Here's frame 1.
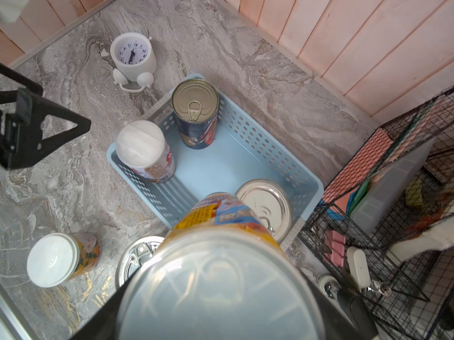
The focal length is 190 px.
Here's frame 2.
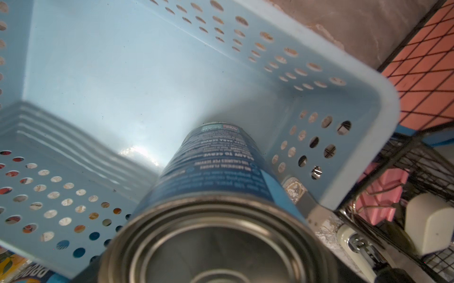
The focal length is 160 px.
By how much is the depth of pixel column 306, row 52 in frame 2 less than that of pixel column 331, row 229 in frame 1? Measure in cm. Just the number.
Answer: 29.9
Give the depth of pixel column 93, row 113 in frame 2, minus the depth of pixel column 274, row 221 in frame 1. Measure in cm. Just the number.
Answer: -9.0
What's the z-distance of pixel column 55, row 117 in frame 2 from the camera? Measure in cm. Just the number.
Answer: 18.0
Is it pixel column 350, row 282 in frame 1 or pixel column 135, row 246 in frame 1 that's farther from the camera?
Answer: pixel column 350, row 282 in frame 1
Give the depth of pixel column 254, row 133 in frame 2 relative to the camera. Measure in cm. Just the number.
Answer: 16.7
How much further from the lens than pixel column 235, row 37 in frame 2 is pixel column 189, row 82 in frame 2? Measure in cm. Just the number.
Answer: 5.4
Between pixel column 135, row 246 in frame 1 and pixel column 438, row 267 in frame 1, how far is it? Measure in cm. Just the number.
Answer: 51.4
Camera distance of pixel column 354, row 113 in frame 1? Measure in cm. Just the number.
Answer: 45.6
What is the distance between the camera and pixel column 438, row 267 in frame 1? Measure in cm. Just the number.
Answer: 35.7
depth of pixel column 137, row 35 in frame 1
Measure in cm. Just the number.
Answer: 40.7
